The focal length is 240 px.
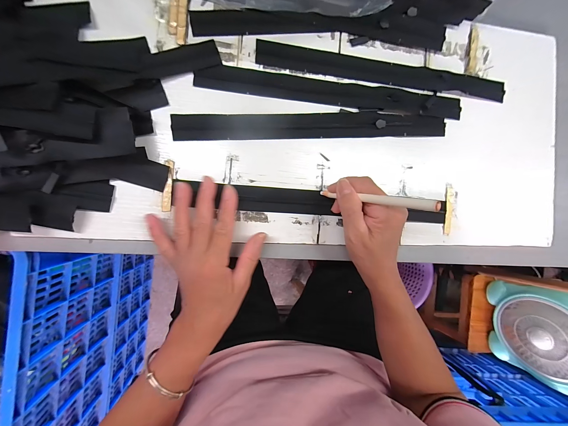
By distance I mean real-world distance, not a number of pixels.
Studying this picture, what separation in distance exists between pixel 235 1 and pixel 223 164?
6.19 inches

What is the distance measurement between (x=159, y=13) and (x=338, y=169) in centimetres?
27.6

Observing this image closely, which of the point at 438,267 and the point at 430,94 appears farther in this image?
the point at 438,267

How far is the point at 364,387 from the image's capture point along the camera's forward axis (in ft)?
0.924

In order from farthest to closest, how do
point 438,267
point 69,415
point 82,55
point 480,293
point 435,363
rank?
1. point 438,267
2. point 480,293
3. point 69,415
4. point 435,363
5. point 82,55

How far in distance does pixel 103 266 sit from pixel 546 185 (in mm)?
920

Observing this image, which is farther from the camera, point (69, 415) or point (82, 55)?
point (69, 415)

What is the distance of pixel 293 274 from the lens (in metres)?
1.048

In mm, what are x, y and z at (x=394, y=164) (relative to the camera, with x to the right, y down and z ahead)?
(149, -65, 327)

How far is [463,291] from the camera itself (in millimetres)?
737

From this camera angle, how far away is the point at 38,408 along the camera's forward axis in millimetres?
453

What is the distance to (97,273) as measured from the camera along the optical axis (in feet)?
1.983

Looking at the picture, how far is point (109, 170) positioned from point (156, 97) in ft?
0.317

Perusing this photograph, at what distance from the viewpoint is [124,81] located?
262mm

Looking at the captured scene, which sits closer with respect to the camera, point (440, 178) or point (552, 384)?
point (440, 178)

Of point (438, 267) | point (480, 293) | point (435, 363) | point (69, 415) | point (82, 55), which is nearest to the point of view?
point (82, 55)

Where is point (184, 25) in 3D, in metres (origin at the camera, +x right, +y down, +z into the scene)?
(-0.115, -0.216, 0.280)

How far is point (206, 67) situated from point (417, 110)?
27.4cm

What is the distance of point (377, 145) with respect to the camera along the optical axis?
12.57 inches

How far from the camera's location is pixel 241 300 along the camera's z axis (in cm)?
27.2

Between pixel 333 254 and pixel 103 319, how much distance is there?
0.676 m

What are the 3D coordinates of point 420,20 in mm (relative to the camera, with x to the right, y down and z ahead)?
(178, -251, 316)

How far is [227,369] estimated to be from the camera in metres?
0.336
